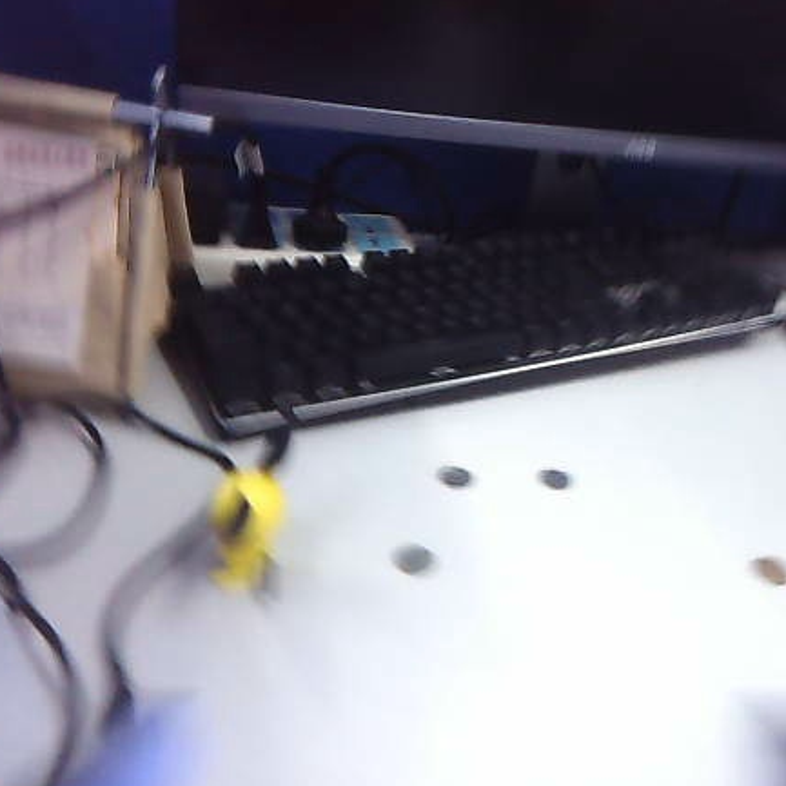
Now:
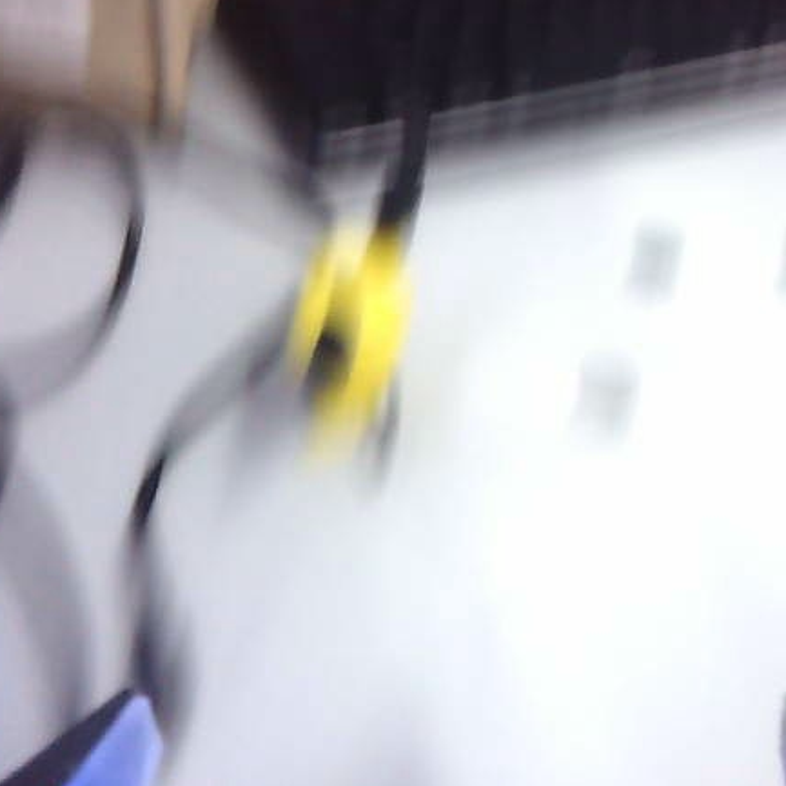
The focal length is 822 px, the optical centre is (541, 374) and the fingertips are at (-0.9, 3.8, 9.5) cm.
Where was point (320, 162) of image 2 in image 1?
[227, 433]
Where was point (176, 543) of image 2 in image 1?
[135, 649]
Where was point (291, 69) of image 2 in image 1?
[210, 379]
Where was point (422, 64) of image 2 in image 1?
[298, 374]
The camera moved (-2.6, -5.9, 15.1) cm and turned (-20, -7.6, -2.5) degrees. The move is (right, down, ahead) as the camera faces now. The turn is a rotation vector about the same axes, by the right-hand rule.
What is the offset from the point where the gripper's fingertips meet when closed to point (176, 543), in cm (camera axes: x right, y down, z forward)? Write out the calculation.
Same point in image 1: (135, 649)
Lens distortion: small
Without the rotation = (135, 649) rotated by (20, 7.6, 2.5) degrees = (275, 332)
Disparity in y = 332 - 543 = -211 px
Pixels from centre = 332 - 374 = -42 px
Depth = (focal length * move down - pixels from centre * move ahead) / disparity = (822 * (-5.9) - (-42) * 15.1) / (-211) = (-4849.8 - (-634.2)) / (-211) = -4215.6 / (-211) = 20.0 cm
Right of the camera = (x - centre x) * depth / focal length = (176 - 541) * 20.0 / 822 = -8.9 cm
Down from the camera = (y - centre y) * depth / focal length = (543 - 374) * 20.0 / 822 = 4.1 cm
From the fingertips = (right, down, depth) - fingertips = (-8.9, 4.1, 20.0) - (-0.9, 3.8, 9.5) = (-8.0, 0.3, 10.5) cm
Is that point where the fingertips would close? no
